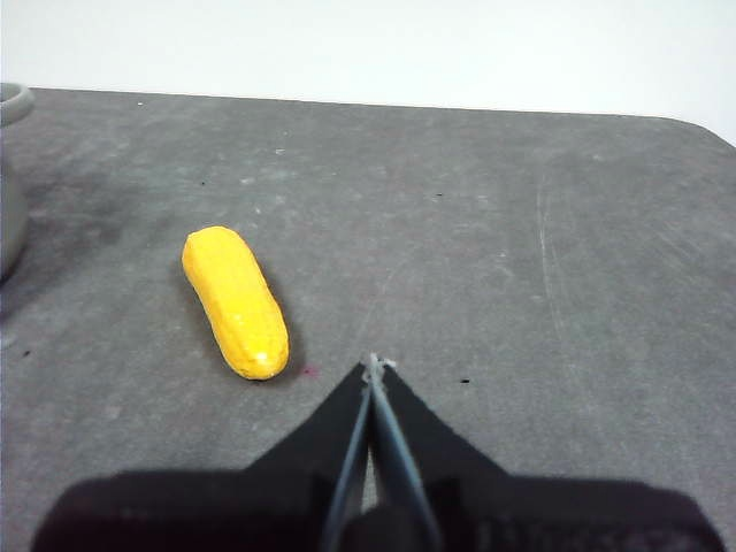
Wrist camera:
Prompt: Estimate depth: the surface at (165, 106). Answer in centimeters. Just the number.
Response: 68.5

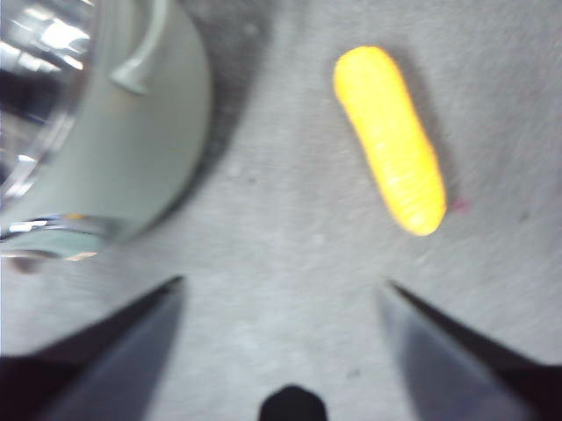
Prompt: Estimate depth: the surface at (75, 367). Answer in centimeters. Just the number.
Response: 6.9

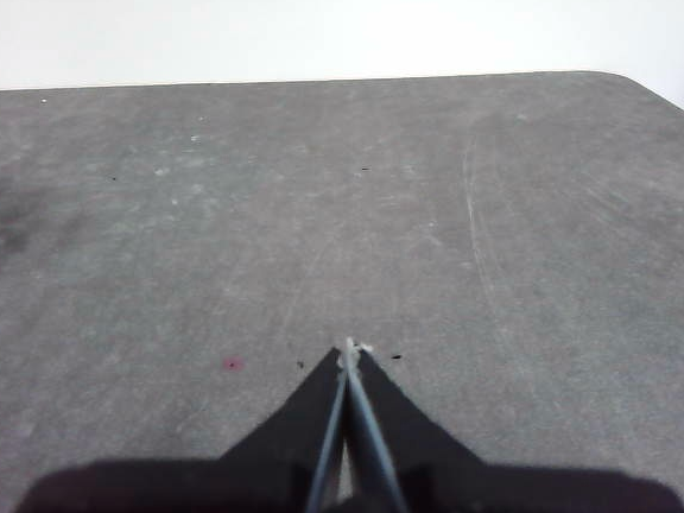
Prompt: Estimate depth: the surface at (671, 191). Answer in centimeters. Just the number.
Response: 45.3

